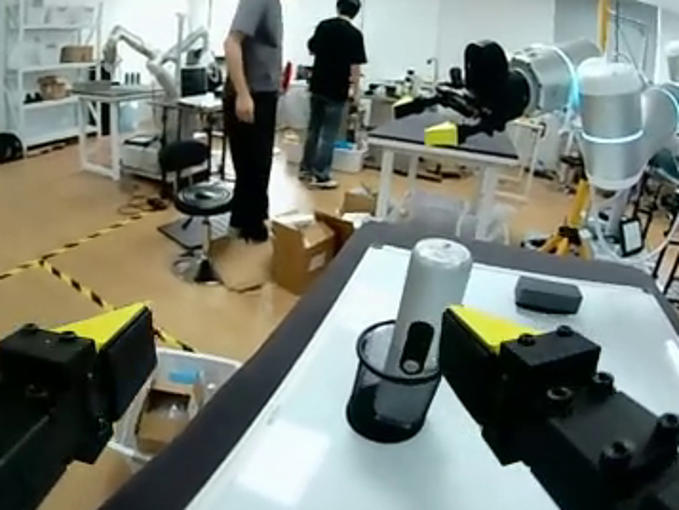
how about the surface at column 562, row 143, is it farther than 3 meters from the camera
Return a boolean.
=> True
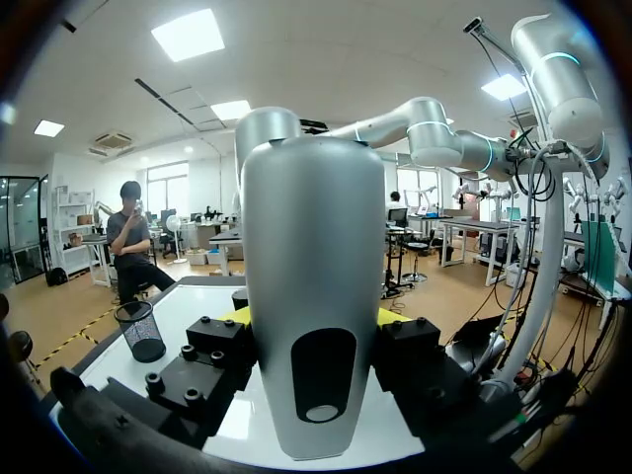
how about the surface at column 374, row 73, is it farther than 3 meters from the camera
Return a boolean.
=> False
